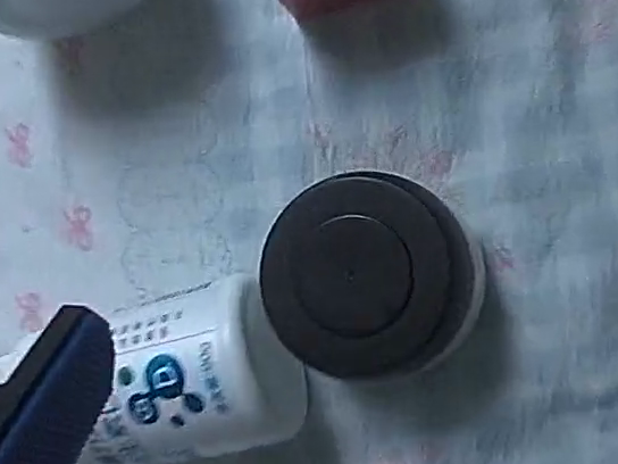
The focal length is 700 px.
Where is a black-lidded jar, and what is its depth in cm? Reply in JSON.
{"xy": [369, 271], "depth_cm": 16.6}
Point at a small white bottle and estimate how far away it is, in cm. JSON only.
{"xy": [205, 383], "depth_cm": 16.6}
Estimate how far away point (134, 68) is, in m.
0.231
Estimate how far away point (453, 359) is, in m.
0.196
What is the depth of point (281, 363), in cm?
18.5
